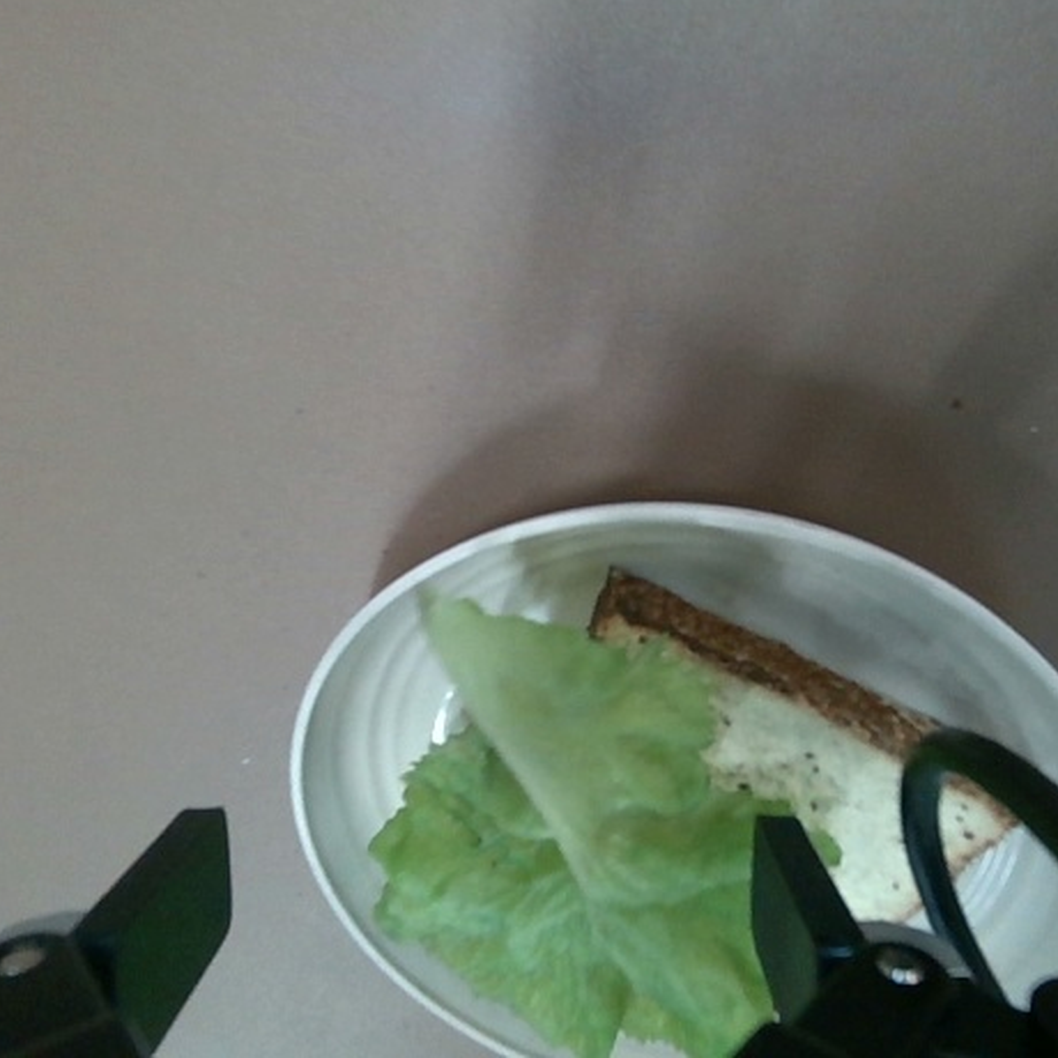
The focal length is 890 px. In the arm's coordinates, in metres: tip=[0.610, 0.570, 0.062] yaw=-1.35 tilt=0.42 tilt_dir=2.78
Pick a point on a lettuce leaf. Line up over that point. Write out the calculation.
Lettuce leaf: pixel (573, 840)
Where the gripper would land: (518, 782)
Error right in the picture ≈ 0.013 m
Error up in the picture ≈ -0.006 m
Picture right, in the arm's axes = (cos(yaw), sin(yaw)) = (cos(-1.35), sin(-1.35)) = (0.219, -0.976)
Picture up, in the arm's axes = (-sin(yaw), cos(yaw)) = (0.976, 0.219)
Move = error right * picture right + error up * picture up = 0.013 * (0.219, -0.976) + (-0.006) * (0.976, 0.219) = (-0.003, -0.014) m
Target = tip + move = (0.610, 0.570) + (-0.003, -0.014) = (0.607, 0.556) m
Length of the move = sqrt((-0.003)^2 + (-0.014)^2) = 0.014 m
Lined up to begin with (within 0.02 m)? 0.014 < 0.02, so yes
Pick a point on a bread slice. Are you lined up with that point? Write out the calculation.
Bread slice: pixel (829, 725)
Where the gripper would land: (518, 782)
Error right in the picture ≈ 0.062 m
Error up in the picture ≈ -0.008 m (as if seen from straight overhead; perspective puts the point's pixel above the landing spot)
Picture right, in the arm's axes = (cos(yaw), sin(yaw)) = (cos(-1.35), sin(-1.35)) = (0.219, -0.976)
Picture up, in the arm's axes = (-sin(yaw), cos(yaw)) = (0.976, 0.219)
Move = error right * picture right + error up * picture up = 0.062 * (0.219, -0.976) + (-0.008) * (0.976, 0.219) = (0.006, -0.062) m
Target = tip + move = (0.610, 0.570) + (0.006, -0.062) = (0.616, 0.508) m
Length of the move = sqrt(0.006^2 + (-0.062)^2) = 0.062 m
Lined up (within 0.02 m)? 0.062 >= 0.02, so no
